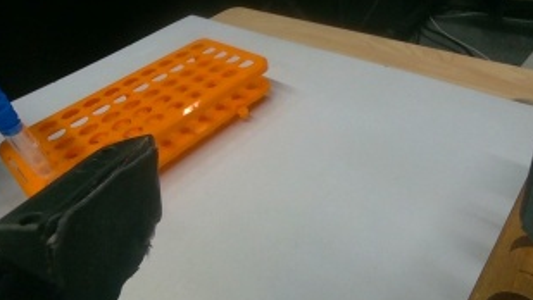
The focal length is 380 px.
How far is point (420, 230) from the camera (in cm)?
26.5
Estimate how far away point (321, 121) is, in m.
0.379
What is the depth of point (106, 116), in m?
0.355
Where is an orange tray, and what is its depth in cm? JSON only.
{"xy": [195, 90], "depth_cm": 37.0}
